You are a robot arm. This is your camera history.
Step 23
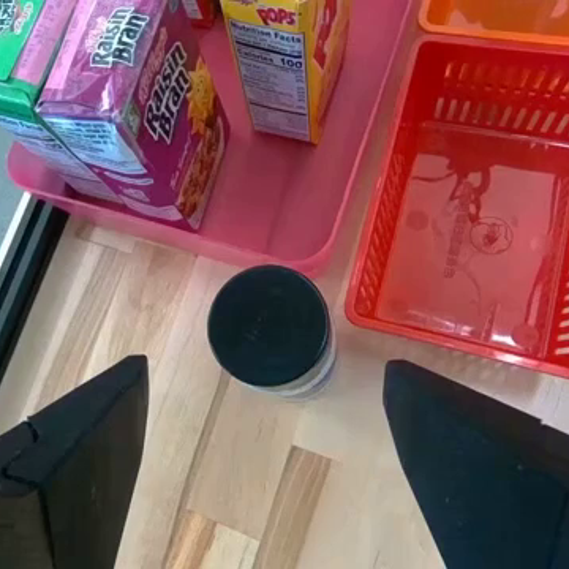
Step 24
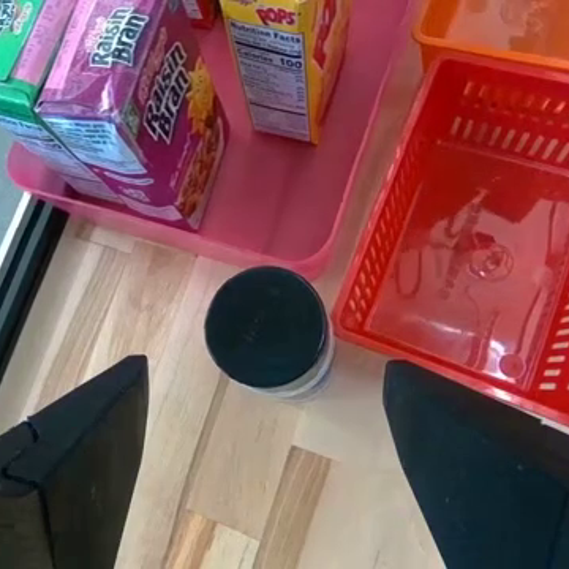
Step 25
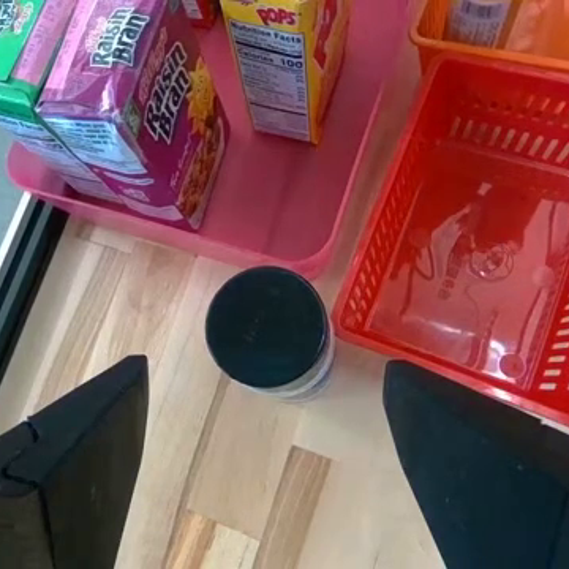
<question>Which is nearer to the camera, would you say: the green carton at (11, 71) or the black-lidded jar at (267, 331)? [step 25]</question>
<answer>The black-lidded jar, I think.</answer>
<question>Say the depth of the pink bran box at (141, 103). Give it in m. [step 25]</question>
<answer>Its depth is about 0.217 m.</answer>
